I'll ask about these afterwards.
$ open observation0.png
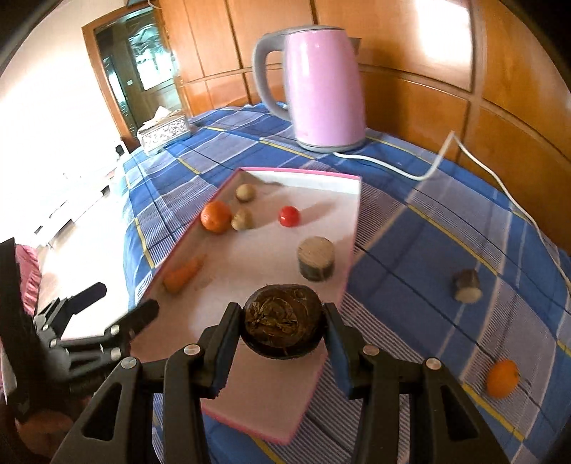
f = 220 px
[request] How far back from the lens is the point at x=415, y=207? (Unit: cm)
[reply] 25.7 centimeters.
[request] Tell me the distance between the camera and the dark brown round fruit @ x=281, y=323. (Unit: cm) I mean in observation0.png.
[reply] 10.1 centimeters.
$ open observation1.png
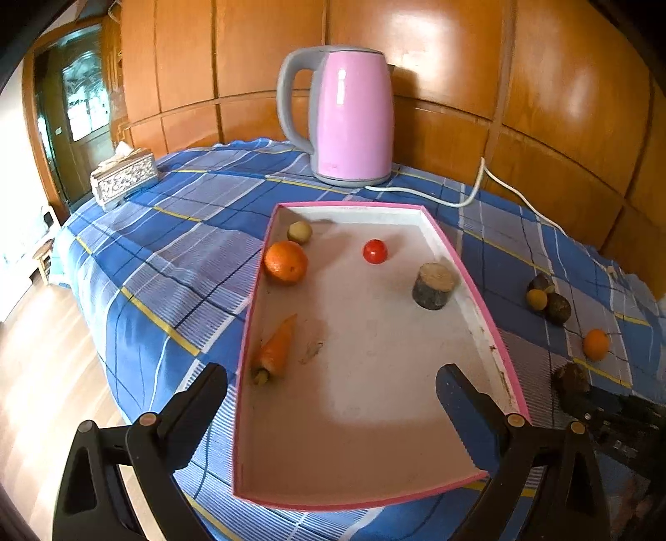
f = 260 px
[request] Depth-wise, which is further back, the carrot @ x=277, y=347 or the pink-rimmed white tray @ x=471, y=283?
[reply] The pink-rimmed white tray.
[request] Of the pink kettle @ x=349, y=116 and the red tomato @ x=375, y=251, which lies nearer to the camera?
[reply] The red tomato.
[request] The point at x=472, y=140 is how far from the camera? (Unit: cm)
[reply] 40.4 centimeters.
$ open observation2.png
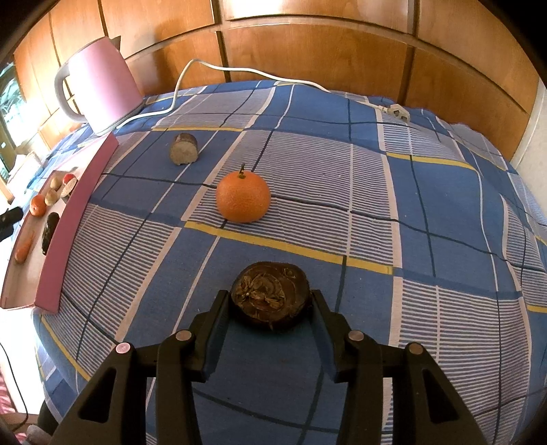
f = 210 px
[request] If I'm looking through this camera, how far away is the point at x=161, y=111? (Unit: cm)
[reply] 31.3 centimeters.
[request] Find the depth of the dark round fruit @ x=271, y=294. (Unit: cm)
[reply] 10.3 centimeters.
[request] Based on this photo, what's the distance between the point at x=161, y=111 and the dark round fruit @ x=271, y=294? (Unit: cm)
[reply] 40.4 centimeters.
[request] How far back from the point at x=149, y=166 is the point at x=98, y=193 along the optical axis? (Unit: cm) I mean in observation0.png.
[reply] 122.7 centimeters.
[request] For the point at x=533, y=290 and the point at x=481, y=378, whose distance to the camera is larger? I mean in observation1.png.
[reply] The point at x=533, y=290.
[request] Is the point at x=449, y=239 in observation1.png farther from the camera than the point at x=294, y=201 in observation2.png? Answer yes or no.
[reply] Yes.
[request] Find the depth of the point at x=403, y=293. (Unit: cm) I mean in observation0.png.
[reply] 19.3 centimeters.
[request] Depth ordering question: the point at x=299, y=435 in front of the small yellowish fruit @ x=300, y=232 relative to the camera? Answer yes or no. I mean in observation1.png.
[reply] Yes.
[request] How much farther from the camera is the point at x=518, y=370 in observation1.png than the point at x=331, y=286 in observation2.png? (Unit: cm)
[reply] 5.0 centimeters.
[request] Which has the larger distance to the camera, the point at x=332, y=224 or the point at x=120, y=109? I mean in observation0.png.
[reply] The point at x=120, y=109.
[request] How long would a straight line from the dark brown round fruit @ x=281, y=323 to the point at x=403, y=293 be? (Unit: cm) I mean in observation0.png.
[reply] 15.3 centimeters.
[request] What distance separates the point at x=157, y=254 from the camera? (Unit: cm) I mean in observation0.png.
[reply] 27.3 centimeters.
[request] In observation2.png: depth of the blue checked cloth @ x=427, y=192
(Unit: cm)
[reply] 17.1 centimeters.
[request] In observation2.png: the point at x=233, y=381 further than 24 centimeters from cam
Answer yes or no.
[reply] No.
